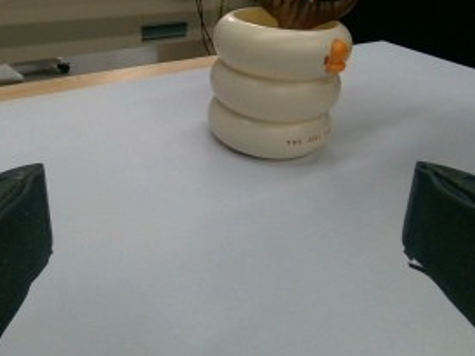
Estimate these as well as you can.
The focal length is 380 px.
1. I need the width of the cream holder.
Roughly 9.7cm.
2. Say the depth of the cream holder.
Roughly 26.3cm.
